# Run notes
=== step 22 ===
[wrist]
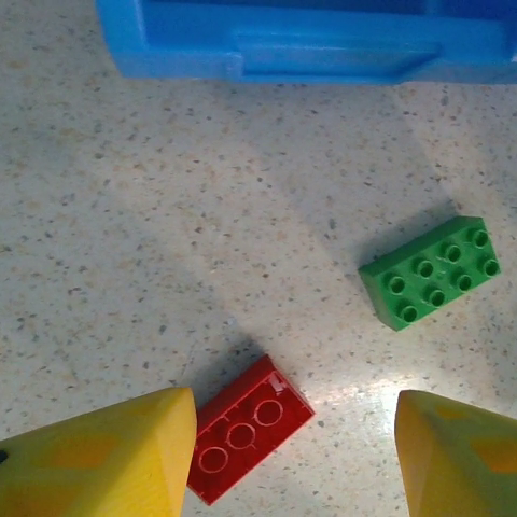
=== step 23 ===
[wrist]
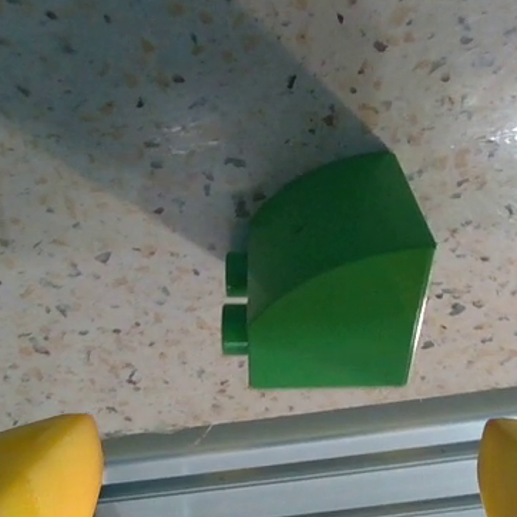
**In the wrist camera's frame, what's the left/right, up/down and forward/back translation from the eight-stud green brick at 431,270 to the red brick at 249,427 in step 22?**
Left: 8.5 centimeters / down: 7.0 centimeters / back: 1.0 centimeters

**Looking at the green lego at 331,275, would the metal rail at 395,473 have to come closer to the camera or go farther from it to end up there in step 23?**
Closer

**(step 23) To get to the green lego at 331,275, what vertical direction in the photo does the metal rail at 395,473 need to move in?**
Up

